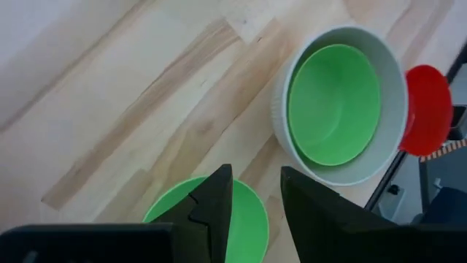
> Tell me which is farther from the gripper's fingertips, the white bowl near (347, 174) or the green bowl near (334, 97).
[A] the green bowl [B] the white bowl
[A] the green bowl
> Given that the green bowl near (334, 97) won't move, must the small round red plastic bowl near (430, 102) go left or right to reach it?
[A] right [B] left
[B] left
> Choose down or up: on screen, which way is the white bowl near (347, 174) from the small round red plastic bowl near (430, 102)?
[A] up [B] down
[B] down
